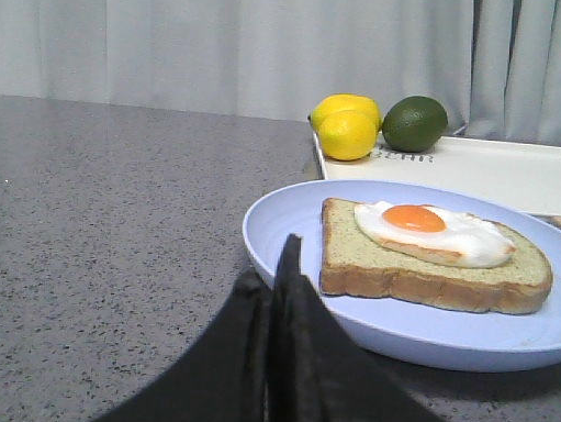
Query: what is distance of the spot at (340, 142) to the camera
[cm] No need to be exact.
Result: 57 cm
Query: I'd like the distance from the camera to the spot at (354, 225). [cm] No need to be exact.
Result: 37 cm
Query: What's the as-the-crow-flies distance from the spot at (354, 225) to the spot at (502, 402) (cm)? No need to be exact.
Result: 15 cm
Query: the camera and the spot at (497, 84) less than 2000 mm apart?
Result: yes
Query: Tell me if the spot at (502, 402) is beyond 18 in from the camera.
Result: no
